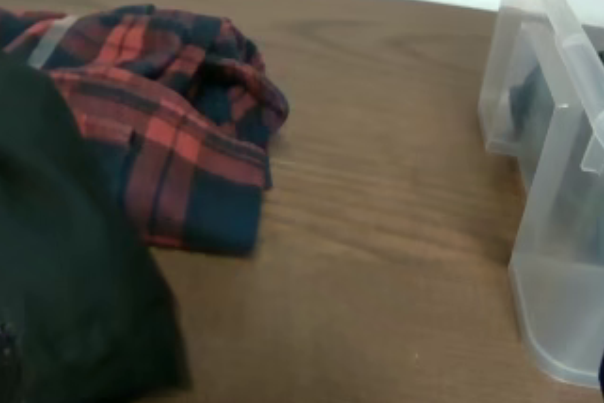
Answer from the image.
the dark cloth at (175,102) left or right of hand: left
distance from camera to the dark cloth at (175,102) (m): 0.311
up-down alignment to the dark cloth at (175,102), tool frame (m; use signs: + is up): -0.050
